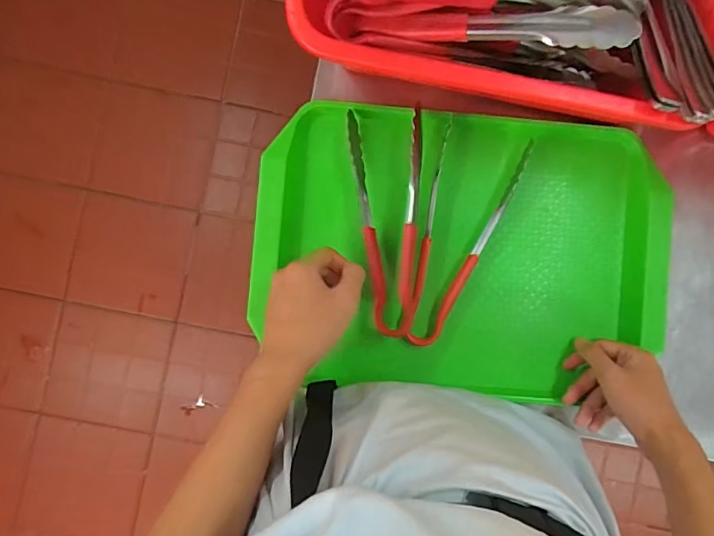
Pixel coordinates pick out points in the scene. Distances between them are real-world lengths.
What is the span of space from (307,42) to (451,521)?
38.3 cm

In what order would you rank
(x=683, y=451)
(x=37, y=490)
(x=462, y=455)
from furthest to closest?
(x=37, y=490)
(x=683, y=451)
(x=462, y=455)

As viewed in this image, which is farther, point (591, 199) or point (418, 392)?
point (591, 199)

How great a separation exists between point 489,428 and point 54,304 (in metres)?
1.24

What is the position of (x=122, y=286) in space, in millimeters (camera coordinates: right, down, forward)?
(-606, 48, 1315)

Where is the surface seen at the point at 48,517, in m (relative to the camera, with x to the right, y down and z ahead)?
(-0.786, 0.640, 1.308)

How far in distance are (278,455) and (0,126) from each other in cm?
138.0

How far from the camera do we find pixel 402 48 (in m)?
0.42

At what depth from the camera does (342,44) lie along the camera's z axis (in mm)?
425

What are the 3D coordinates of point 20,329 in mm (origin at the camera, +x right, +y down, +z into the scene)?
(-828, 152, 1271)

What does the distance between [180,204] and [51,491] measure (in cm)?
79.8

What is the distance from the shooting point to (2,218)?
1.30 meters

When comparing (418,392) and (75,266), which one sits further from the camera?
(75,266)

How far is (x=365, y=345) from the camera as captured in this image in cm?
51.1

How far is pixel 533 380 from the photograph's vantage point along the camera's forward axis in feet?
1.63

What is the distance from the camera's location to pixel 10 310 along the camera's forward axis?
128.3 cm

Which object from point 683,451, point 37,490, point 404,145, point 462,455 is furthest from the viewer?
point 37,490

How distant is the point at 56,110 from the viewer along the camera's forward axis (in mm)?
1331

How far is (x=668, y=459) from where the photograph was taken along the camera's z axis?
37.7 cm

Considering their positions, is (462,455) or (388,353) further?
(388,353)

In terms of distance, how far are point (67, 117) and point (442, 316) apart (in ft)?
4.14

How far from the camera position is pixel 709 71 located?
39.2 centimetres

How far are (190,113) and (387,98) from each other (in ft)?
3.00
